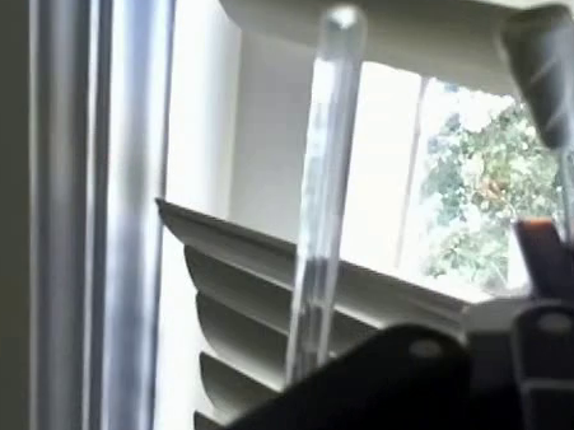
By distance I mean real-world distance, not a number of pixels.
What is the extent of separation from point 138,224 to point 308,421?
15.4cm

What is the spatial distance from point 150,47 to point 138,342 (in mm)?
85

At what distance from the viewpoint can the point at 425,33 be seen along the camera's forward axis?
0.623 ft

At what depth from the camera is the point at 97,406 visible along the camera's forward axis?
0.275m

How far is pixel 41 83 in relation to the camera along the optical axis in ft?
0.773

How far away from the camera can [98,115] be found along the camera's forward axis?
237 mm

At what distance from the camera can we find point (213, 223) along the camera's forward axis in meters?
0.247

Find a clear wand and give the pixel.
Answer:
[323,194]

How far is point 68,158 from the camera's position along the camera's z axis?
243 mm

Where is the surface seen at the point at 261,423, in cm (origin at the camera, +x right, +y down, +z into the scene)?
(-0.3, 2.3, 10.7)

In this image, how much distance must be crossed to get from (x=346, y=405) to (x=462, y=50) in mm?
98

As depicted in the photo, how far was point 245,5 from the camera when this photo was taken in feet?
0.723

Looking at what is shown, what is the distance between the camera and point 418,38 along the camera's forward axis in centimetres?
19.1

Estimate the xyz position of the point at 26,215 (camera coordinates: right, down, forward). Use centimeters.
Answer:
(-6.7, 0.0, 25.3)

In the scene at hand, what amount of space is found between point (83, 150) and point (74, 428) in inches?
3.36
